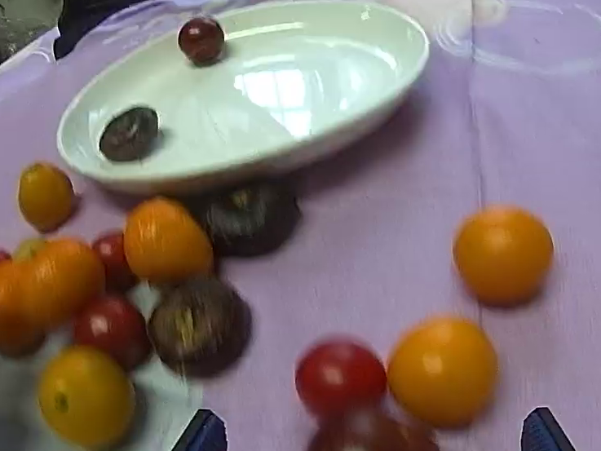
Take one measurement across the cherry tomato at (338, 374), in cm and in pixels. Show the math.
Real span ≈ 2.9 cm
Opposite edges: (296, 387), (380, 363)
Apparent span = √((380 − 296)² + (387 − 363)²) = 87 px
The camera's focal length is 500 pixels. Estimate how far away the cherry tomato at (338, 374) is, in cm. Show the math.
Distance = focal length × real span ÷ apparent span = 500 × 2.9 ÷ 87 = 16.7 cm
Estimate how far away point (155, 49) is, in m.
0.364
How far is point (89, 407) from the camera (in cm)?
15.0
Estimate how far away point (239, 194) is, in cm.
23.2
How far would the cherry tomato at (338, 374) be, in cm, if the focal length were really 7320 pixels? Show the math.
Distance = focal length × real span ÷ apparent span = 7320 × 2.9 ÷ 87 = 244.0 cm
